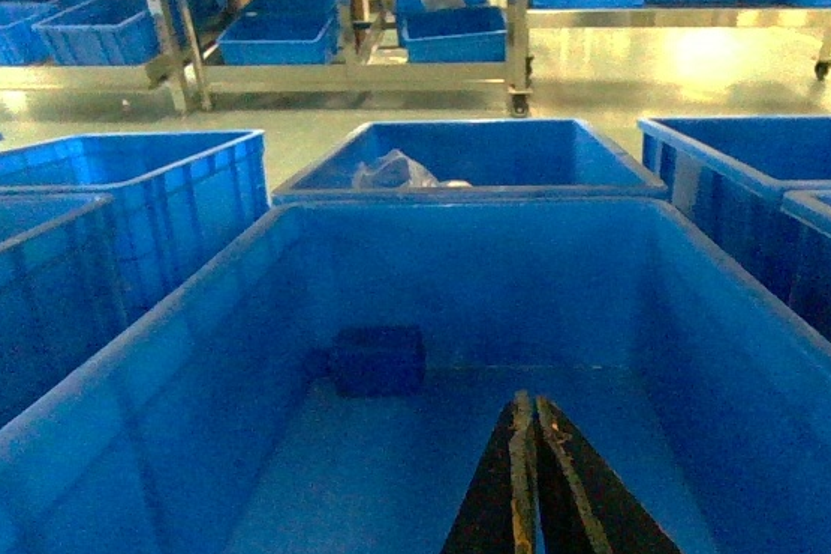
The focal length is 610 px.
- Not the length, the width: how wide is the small dark blue block seen at (375, 360)? Tell me briefly.
- The small dark blue block seen at (375, 360): about 7.6 cm.
- Depth reading at the large blue bin seen at (163, 367)? Tell me briefly.
- 29.2 cm or so.
- Please compute the straight-line distance between the small dark blue block seen at (375, 360) and the large blue bin seen at (163, 367). Tell me briefly.
- roughly 21.6 cm
